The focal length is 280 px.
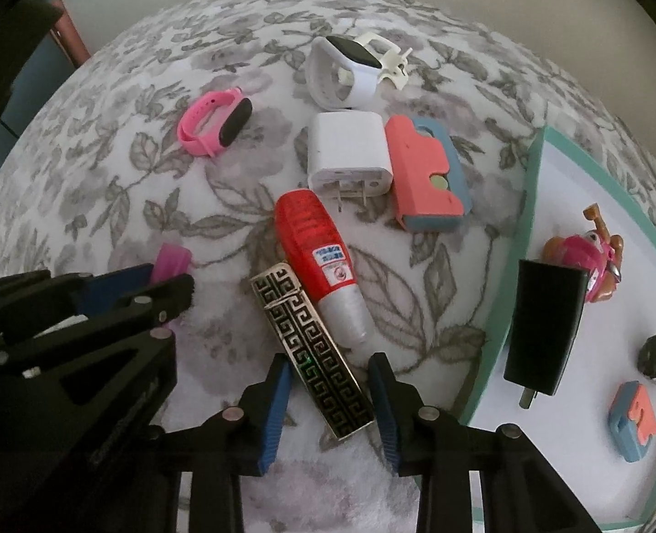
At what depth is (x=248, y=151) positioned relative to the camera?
0.547ft

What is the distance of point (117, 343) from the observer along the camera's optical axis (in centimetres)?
6.2

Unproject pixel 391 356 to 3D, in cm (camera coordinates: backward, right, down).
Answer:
(-12.4, 3.0, 4.1)

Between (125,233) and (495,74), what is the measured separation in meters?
0.343

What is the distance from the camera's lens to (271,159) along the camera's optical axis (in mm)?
163

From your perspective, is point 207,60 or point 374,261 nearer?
point 374,261

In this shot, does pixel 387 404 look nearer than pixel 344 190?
Yes

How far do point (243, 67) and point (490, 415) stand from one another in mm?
320

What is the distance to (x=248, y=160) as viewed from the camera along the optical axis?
16.5 cm

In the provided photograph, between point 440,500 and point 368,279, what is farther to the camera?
point 368,279

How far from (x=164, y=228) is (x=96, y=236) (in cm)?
7.1

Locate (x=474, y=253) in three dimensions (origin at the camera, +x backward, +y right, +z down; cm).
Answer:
(-13.8, 7.9, -0.8)

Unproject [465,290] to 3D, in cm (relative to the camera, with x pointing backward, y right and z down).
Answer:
(-13.2, 7.1, 1.2)

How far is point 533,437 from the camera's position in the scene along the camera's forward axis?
0.100m

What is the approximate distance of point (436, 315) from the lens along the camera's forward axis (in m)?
0.129

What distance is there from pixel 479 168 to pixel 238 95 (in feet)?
0.563

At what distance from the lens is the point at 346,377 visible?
111 mm

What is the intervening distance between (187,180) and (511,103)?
0.269 m

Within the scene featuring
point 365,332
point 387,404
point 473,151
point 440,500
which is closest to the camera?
point 440,500

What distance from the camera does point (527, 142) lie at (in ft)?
0.536

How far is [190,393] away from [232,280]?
0.208 ft

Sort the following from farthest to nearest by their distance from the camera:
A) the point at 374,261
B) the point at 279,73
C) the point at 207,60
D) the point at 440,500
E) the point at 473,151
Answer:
the point at 207,60
the point at 279,73
the point at 473,151
the point at 374,261
the point at 440,500

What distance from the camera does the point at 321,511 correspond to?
0.099m
